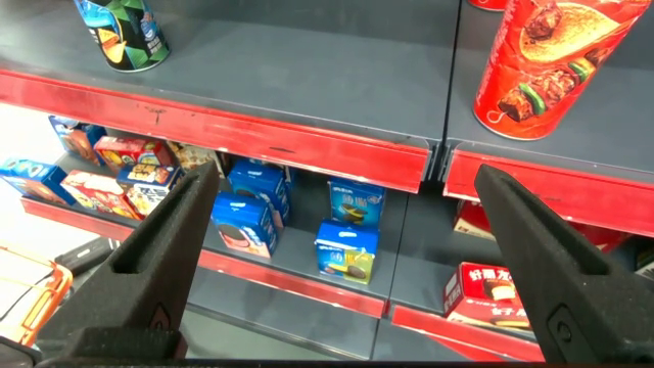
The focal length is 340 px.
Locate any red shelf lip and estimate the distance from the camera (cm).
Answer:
(307, 133), 28.8 cm
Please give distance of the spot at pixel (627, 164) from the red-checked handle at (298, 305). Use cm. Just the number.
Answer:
Red-checked handle not found
